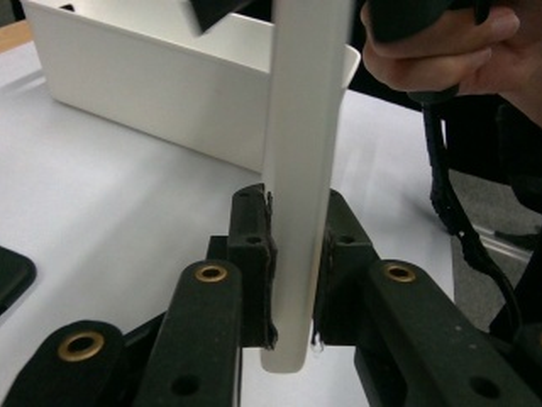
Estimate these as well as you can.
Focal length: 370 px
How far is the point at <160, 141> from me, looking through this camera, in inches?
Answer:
13.0
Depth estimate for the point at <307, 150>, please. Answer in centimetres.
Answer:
7.4
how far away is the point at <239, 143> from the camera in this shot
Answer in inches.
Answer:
11.8
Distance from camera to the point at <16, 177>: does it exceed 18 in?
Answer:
No
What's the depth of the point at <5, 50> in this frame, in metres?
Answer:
0.412
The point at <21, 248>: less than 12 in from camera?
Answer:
Yes
